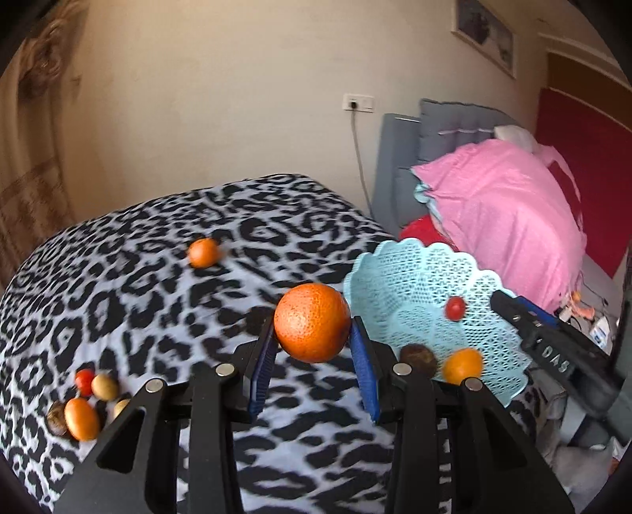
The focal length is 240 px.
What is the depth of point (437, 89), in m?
1.14
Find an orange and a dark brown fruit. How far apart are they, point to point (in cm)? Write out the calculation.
Orange: at (312, 318), depth ≈ 10.2 cm
Dark brown fruit: at (418, 356), depth ≈ 19.3 cm
Gap in the image plane ≈ 11.3 cm
Depth gap = 19.3 - 10.2 = 9.1 cm
Straight-line distance = √(gap in the image plane² + depth gap²) = √(11.3² + 9.1²) = 14.5 cm
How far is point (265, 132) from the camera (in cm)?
99.7
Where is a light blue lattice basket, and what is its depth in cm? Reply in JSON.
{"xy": [400, 286], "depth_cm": 28.0}
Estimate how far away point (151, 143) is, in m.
0.80
